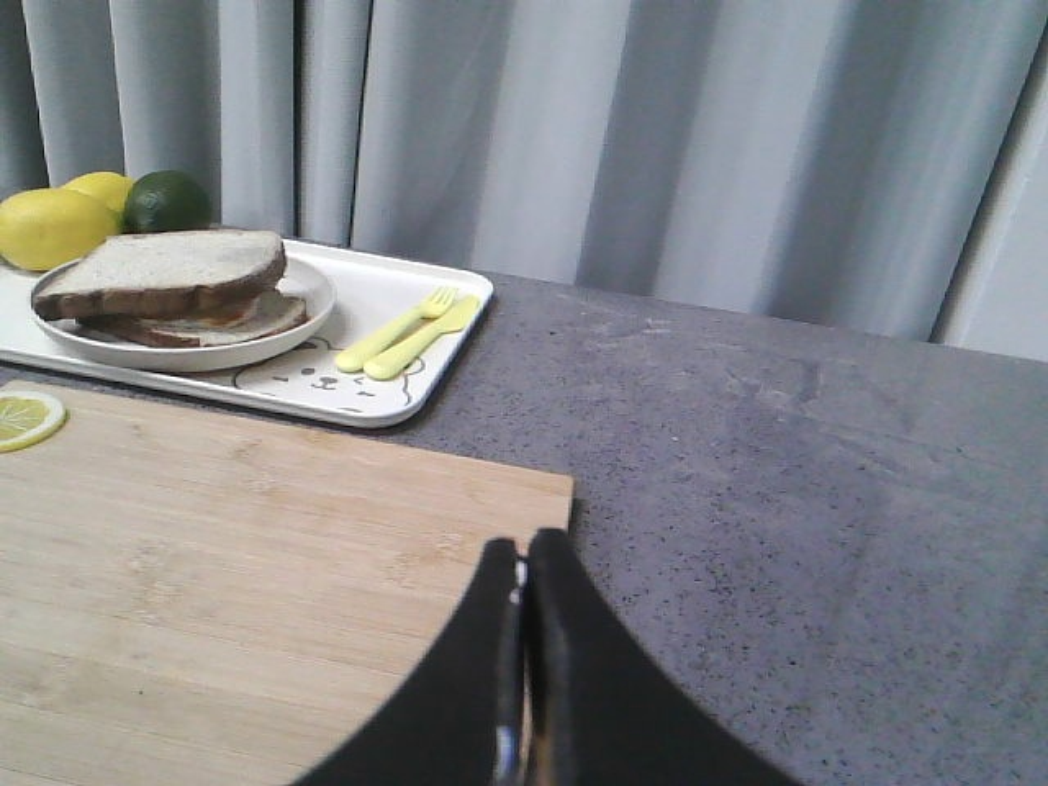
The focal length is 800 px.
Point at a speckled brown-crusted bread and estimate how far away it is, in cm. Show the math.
Pixel: (169, 274)
Edge pixels: (50, 282), (283, 268)
Span in the image = sqrt((283 - 50)^2 + (282 - 268)^2) = 233 px
Actual span ≈ 14.7 cm
Depth = focal length * actual span / span in the image = 800 * 14.7 / 233 = 50.5 cm
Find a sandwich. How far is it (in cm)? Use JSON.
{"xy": [198, 287], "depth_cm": 51.6}
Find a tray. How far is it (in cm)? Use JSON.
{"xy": [300, 383], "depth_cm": 52.1}
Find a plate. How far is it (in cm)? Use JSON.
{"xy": [303, 282], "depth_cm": 64.2}
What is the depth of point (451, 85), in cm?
73.5
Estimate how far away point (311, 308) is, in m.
0.600
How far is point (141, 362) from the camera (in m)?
0.499
